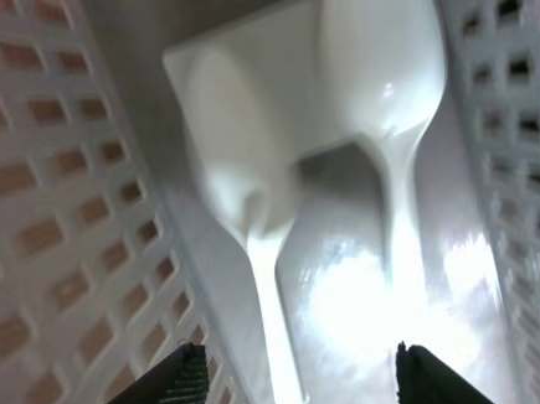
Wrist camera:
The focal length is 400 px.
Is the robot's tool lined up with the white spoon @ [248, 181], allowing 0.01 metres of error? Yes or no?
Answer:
No.
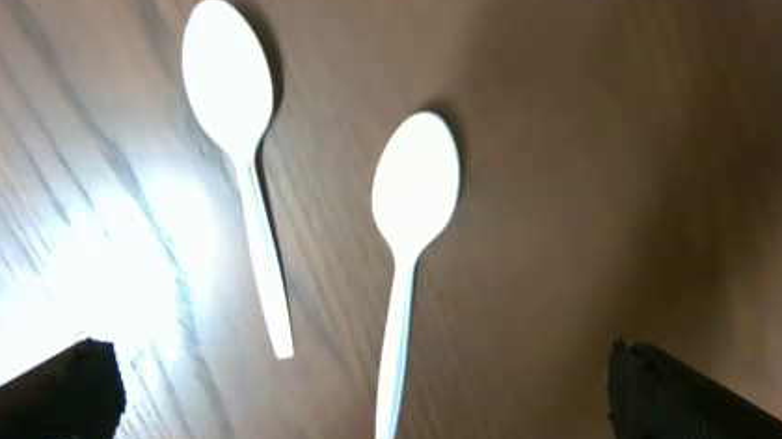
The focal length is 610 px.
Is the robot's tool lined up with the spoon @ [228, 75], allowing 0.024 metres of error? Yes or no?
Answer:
No.
